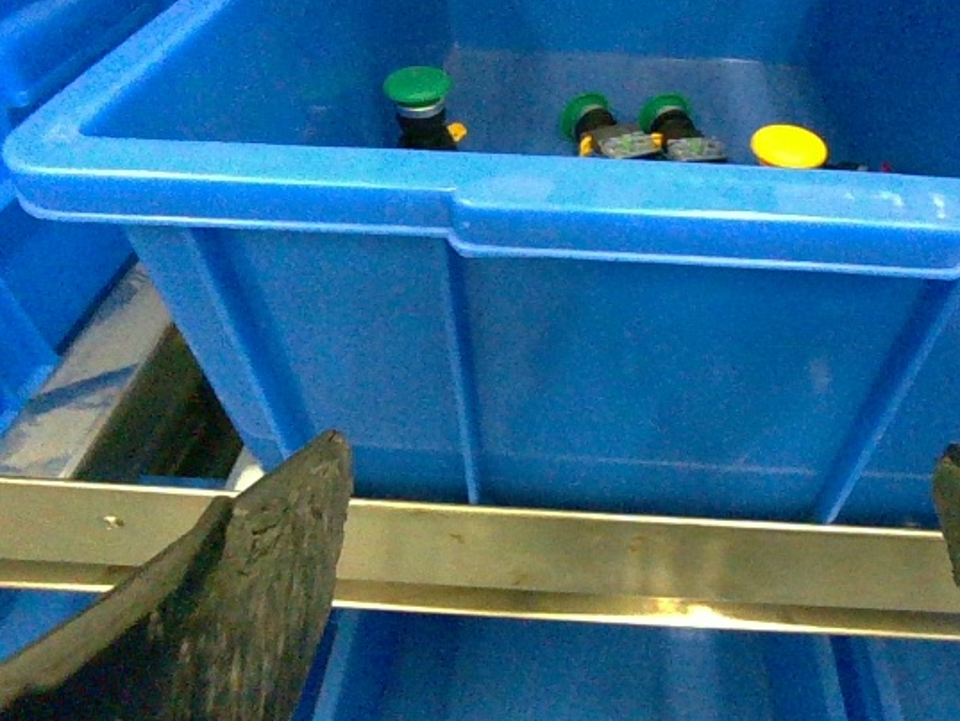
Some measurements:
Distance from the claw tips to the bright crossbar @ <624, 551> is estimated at 17.6 cm.
